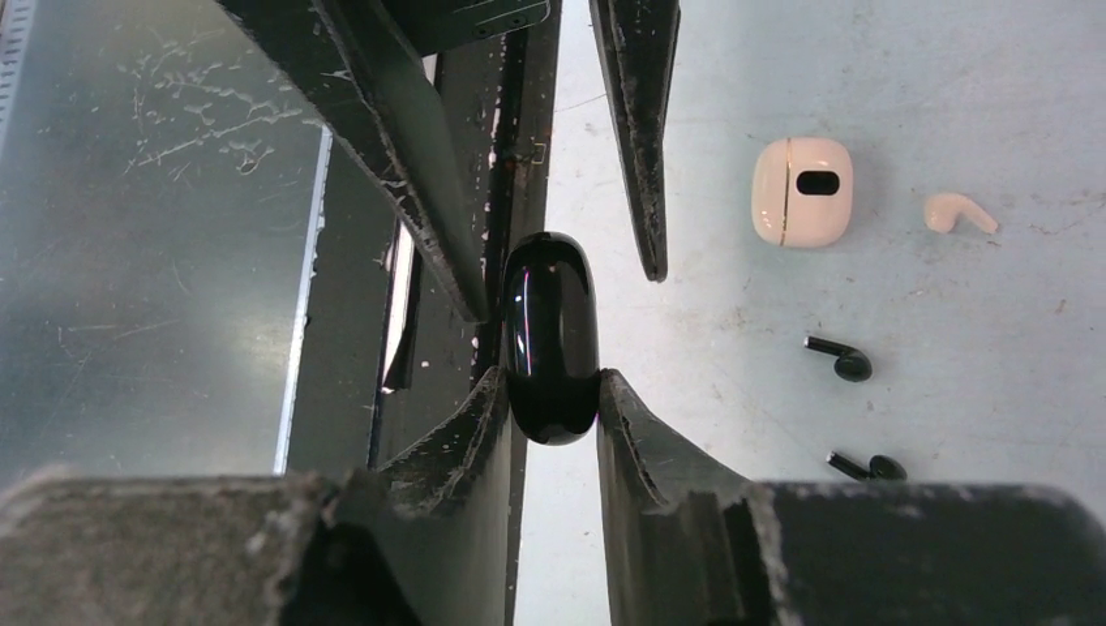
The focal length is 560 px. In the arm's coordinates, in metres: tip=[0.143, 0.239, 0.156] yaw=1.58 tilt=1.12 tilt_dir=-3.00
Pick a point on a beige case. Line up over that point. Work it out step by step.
Beige case: at (800, 221)
Where the gripper would land: (555, 381)
Error right in the image ≈ 0.083 m
Error up in the image ≈ 0.082 m
Image right, in the arm's axes = (cos(yaw), sin(yaw)) = (cos(1.58), sin(1.58)) = (-0.009, 1.000)
Image up, in the arm's axes = (-sin(yaw), cos(yaw)) = (-1.000, -0.009)
Move = error right × image right + error up × image up = 0.083 × (-0.009, 1.000) + 0.082 × (-1.000, -0.009) = (-0.083, 0.082) m
Goal = tip + move = (0.143, 0.239) + (-0.083, 0.082) = (0.060, 0.321) m
Length of the move = √((-0.083)² + 0.082²) = 0.117 m
Lined up already (within 0.02 m)? 0.117 ≥ 0.02, so no
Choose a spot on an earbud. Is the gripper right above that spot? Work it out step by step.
Earbud: at (851, 365)
Where the gripper would land: (555, 381)
Error right in the image ≈ 0.099 m
Error up in the image ≈ 0.015 m
Image right, in the arm's axes = (cos(yaw), sin(yaw)) = (cos(1.58), sin(1.58)) = (-0.009, 1.000)
Image up, in the arm's axes = (-sin(yaw), cos(yaw)) = (-1.000, -0.009)
Move = error right × image right + error up × image up = 0.099 × (-0.009, 1.000) + 0.015 × (-1.000, -0.009) = (-0.016, 0.099) m
Goal = tip + move = (0.143, 0.239) + (-0.016, 0.099) = (0.127, 0.338) m
Length of the move = √((-0.016)² + 0.099²) = 0.100 m
Lined up (within 0.02 m)? 0.100 ≥ 0.02, so no
